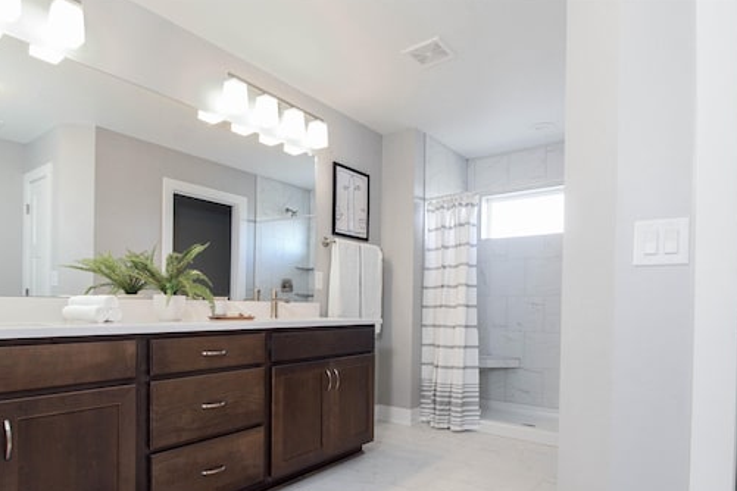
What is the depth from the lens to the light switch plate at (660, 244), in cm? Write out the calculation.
Edges: (632, 241), (689, 241)
Actual size across the view ≈ 14.8 cm
Size in the image = 689 - 632 = 57 px
Focal length ≈ 430 px
Distance = focal length · actual size / size in the image = 430 · 14.8 / 57 = 111.6 cm
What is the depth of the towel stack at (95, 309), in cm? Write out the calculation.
Edges: (61, 311), (121, 311)
Actual size across the view ≈ 23.6 cm
Size in the image = 121 - 61 = 60 px
Distance = focal length · actual size / size in the image = 430 · 23.6 / 60 = 169.1 cm
